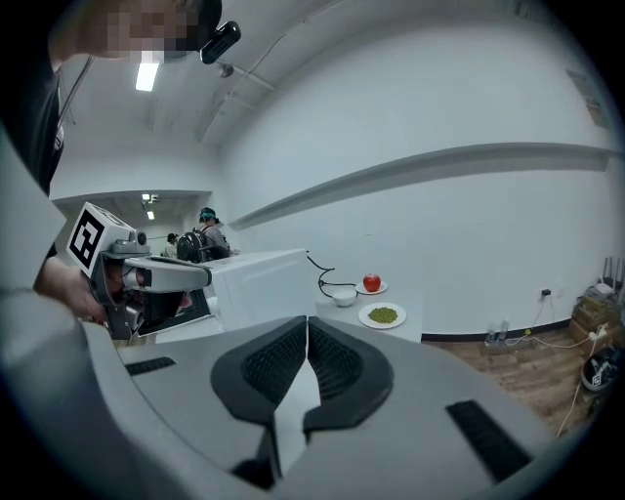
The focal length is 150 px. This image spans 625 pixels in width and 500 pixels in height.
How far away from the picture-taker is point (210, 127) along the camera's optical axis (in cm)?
178.7

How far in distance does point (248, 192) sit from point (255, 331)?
7.055 ft

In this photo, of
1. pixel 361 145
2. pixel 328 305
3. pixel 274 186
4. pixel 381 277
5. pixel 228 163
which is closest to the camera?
pixel 328 305

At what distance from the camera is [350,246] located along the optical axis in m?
1.308

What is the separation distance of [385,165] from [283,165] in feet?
3.331

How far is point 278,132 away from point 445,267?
2.063 m

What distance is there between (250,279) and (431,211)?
1195mm

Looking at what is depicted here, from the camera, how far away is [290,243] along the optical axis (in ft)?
5.733

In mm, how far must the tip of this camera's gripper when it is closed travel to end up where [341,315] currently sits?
449

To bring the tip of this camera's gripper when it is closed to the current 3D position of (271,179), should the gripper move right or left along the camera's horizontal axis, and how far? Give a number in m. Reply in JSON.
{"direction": "left", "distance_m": 0.435}

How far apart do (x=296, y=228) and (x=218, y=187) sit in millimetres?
1963

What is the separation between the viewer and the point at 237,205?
6.986ft

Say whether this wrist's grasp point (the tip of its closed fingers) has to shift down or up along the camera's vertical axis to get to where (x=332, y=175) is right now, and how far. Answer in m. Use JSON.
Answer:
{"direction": "up", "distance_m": 0.637}

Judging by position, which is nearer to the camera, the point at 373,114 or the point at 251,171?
the point at 373,114

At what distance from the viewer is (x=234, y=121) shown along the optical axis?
186.8 centimetres

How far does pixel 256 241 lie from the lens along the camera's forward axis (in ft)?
7.166

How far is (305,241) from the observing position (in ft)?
5.276

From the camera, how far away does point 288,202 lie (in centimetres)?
167.2

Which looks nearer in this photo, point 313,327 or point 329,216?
point 313,327

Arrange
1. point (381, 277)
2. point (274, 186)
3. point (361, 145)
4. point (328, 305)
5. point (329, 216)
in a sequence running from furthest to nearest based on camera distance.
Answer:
point (274, 186) > point (329, 216) > point (381, 277) > point (361, 145) > point (328, 305)

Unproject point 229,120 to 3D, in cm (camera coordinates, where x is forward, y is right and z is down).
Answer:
(180.1, -133.6, -205.6)

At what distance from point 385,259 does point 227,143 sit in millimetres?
3087

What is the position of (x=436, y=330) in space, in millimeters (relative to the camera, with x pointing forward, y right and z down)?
(926, 1063, 719)

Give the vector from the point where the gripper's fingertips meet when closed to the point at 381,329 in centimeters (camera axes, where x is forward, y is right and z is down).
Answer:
(26.4, 21.2, 19.0)

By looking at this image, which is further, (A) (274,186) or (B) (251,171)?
(B) (251,171)

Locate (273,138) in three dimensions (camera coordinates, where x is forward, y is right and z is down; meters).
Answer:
(1.474, -0.426, -1.256)

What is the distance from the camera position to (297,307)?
17.15 inches
